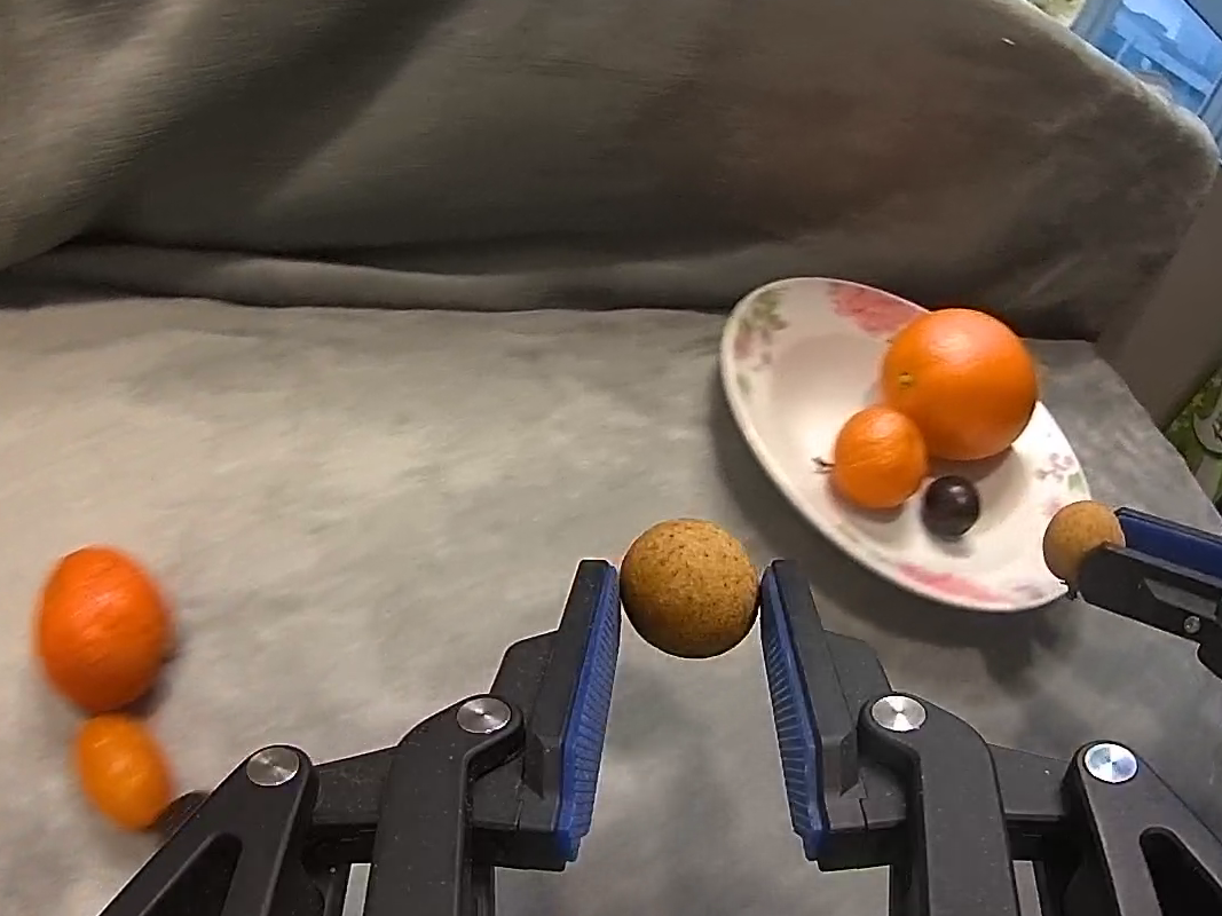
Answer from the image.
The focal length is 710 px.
Would a gripper nudging the big orange at (955, 370) straight to the image's vertical midline push it left or right? Return JSON. -> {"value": "left"}
Which side of the plate at (803, 345) do I nudge, right or left, so it ends up closer to the middle of the image? Return JSON. -> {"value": "right"}
